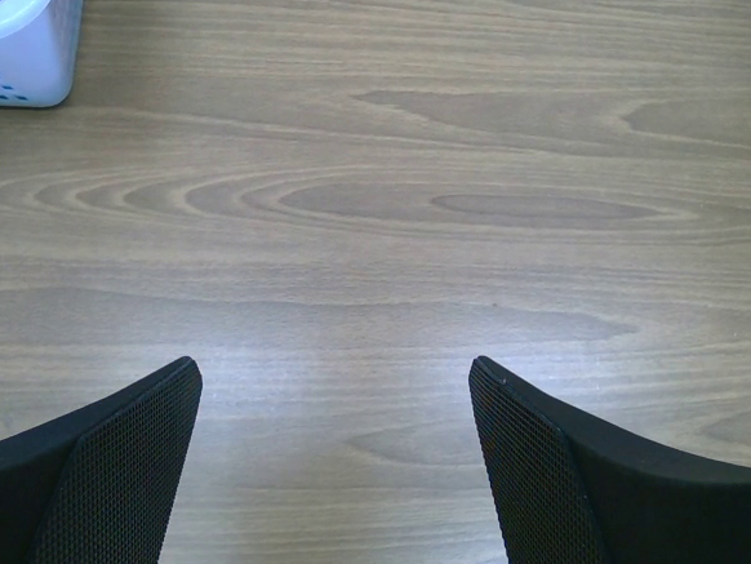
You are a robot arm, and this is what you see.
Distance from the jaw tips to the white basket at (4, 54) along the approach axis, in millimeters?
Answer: 164 mm ahead.
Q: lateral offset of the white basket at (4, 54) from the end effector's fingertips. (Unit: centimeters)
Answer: Probably 16.1 cm to the left.
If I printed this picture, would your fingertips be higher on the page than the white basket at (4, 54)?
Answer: No.
